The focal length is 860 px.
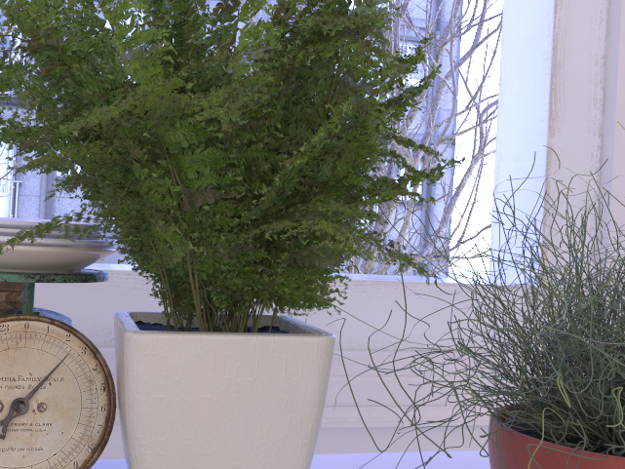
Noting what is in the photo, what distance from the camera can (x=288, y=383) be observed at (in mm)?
665

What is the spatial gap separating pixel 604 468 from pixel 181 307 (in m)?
0.34

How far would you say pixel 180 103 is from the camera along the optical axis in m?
0.61

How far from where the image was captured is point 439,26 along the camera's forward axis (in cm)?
495

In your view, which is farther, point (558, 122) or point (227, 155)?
point (558, 122)

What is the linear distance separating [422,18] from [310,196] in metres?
4.44

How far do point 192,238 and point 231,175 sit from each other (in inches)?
2.1

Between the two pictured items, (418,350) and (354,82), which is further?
(418,350)

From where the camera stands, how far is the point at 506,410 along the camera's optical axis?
65 cm

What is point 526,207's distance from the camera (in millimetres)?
1483

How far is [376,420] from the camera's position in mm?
1299

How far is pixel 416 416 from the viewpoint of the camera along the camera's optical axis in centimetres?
132

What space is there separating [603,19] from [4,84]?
1.10 m

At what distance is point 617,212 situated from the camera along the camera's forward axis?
1.43 meters

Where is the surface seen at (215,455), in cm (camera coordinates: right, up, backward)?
(-7, -17, -66)

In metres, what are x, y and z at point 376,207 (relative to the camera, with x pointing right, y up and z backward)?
(0.36, 0.15, -4.86)

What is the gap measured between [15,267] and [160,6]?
0.26 meters

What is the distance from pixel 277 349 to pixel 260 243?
0.09 metres

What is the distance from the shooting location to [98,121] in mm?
553

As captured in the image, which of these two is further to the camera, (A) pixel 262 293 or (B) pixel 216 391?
(A) pixel 262 293

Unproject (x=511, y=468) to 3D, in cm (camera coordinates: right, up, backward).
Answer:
(15, -18, -67)

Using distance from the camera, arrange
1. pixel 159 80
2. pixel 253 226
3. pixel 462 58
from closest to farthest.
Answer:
pixel 159 80, pixel 253 226, pixel 462 58

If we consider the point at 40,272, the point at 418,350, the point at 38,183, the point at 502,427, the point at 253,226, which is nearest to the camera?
the point at 502,427
